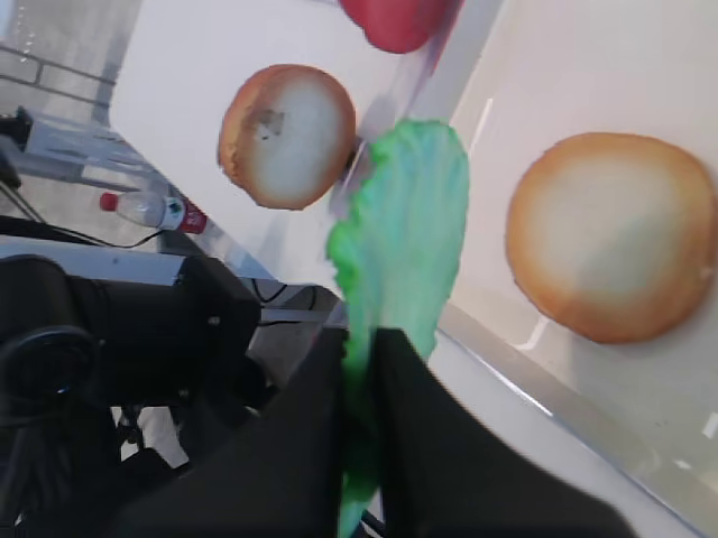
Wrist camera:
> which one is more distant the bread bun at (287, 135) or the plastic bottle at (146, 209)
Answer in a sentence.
That's the plastic bottle.
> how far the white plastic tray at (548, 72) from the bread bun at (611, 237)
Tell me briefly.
approx 0.103 metres
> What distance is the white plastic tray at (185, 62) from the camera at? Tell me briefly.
Approximately 0.558 metres.
